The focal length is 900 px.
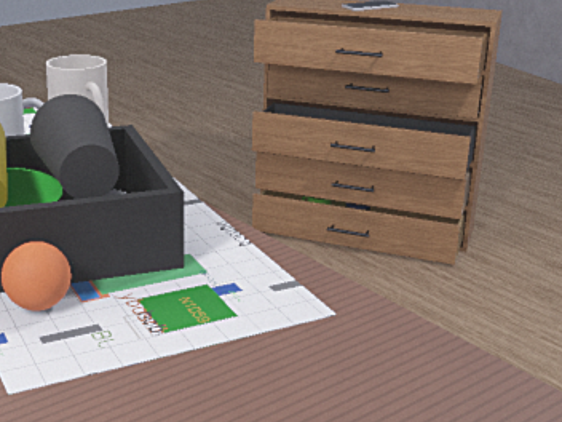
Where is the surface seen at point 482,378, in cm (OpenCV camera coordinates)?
(14.6, 12.2, 67.7)

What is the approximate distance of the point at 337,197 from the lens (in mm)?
2689

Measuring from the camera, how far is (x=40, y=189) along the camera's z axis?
0.872 meters

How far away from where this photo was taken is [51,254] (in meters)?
0.713

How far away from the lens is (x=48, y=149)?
81.0 centimetres

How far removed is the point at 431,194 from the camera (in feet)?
8.522

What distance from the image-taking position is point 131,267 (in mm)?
794

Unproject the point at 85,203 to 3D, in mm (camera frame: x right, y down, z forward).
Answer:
(-167, -6, 754)

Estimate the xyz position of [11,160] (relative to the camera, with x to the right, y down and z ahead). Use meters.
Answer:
(-0.279, -0.052, 0.907)

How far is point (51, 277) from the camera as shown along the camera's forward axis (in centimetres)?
70.5

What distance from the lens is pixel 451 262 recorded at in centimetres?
263.9

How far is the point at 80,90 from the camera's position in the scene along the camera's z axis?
1028 millimetres
